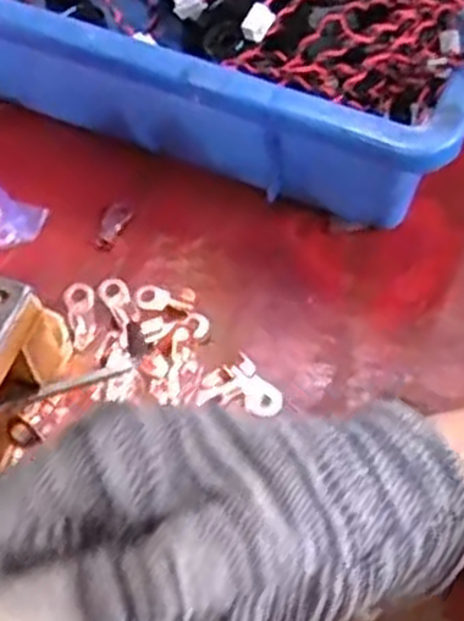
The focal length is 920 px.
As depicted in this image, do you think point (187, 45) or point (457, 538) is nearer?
point (457, 538)

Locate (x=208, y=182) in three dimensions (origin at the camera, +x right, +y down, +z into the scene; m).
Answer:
(-0.011, -0.058, 0.412)

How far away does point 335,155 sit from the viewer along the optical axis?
0.337m

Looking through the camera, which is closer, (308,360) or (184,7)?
(308,360)

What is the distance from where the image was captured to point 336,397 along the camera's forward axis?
35.3cm

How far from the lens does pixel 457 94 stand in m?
0.327

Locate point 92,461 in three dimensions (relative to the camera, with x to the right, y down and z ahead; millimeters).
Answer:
(-29, 31, 201)

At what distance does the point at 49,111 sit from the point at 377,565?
0.286 m

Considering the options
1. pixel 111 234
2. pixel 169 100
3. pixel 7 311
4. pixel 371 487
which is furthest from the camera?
pixel 111 234

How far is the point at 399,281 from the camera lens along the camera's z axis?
380 mm

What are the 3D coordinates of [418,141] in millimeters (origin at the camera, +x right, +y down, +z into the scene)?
(67, -60, 322)

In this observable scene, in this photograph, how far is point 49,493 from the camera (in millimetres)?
200

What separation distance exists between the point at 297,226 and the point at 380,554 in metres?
0.211

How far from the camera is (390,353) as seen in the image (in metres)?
0.362

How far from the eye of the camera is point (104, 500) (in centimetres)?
20.0

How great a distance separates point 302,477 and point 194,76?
18.2cm

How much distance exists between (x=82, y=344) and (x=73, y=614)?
0.199 m

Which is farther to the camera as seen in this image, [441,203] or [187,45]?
[187,45]

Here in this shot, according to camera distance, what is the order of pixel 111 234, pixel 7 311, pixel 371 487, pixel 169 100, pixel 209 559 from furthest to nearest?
pixel 111 234
pixel 169 100
pixel 7 311
pixel 371 487
pixel 209 559

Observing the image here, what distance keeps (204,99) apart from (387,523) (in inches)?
7.49

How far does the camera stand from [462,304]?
369mm

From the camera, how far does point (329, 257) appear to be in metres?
0.389

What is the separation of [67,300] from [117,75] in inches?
3.68
